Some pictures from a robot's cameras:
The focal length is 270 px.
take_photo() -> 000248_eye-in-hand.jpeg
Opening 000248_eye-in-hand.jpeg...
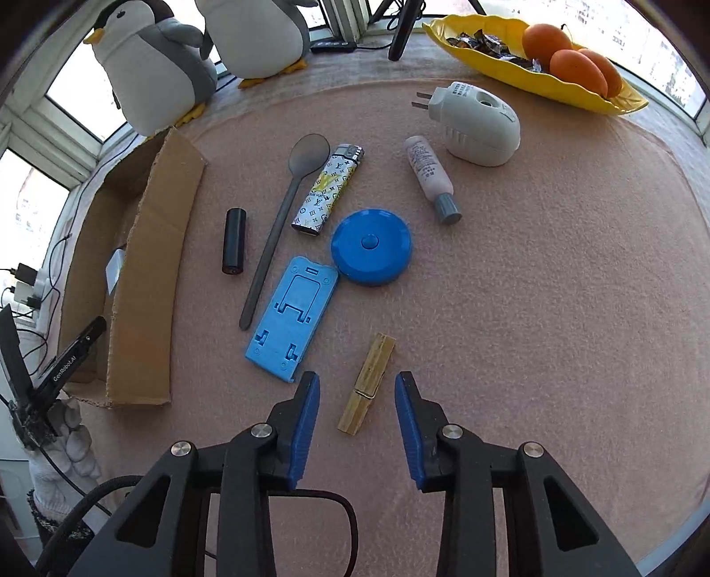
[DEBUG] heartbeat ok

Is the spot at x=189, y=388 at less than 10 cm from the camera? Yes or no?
no

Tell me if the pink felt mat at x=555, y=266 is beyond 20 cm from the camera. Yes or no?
no

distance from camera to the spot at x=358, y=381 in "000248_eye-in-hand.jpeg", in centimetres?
Approximately 14.6 cm.

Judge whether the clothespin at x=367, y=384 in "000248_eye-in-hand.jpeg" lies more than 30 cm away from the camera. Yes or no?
no

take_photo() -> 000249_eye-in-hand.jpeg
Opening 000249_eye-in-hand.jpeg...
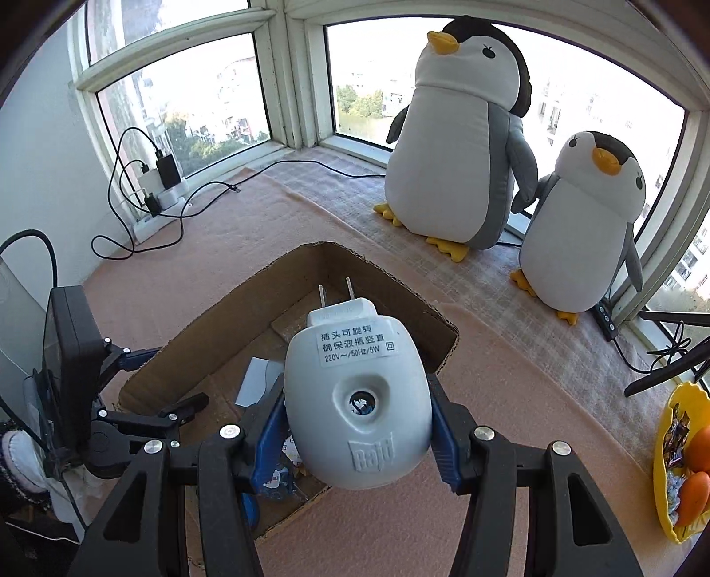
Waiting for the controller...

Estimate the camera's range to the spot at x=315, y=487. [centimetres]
The spot at x=315, y=487 sits about 17.9 cm away.

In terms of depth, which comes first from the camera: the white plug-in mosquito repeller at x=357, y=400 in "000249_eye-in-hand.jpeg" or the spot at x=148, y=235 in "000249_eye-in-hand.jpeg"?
The white plug-in mosquito repeller at x=357, y=400 in "000249_eye-in-hand.jpeg", by the look of it.

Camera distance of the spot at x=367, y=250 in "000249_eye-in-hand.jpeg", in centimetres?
That's 33.6 cm.

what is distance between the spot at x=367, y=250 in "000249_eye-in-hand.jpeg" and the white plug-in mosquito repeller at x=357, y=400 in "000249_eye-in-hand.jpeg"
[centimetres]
Approximately 27.2 cm.

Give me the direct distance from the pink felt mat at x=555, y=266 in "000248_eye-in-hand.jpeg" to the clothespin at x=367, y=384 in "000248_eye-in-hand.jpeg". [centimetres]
Estimated: 14.4 cm.

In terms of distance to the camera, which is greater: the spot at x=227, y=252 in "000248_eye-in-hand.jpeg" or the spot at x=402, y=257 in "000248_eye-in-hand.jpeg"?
I think the spot at x=227, y=252 in "000248_eye-in-hand.jpeg".

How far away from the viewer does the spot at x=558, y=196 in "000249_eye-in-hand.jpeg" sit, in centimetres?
It's 20.3 cm away.

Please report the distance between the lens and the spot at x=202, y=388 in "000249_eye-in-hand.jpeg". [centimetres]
Estimated at 23.2 cm.

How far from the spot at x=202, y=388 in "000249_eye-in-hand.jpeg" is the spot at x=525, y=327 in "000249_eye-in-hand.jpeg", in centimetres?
Close to 34.5 cm.

